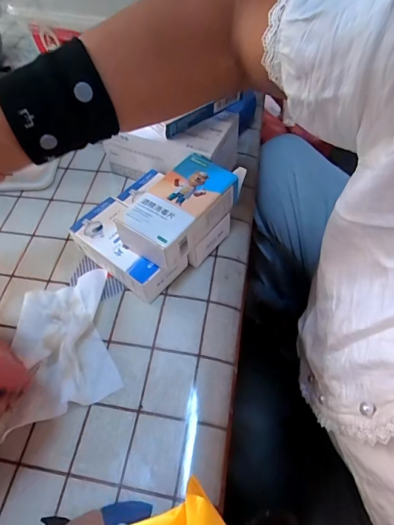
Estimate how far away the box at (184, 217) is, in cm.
31.9
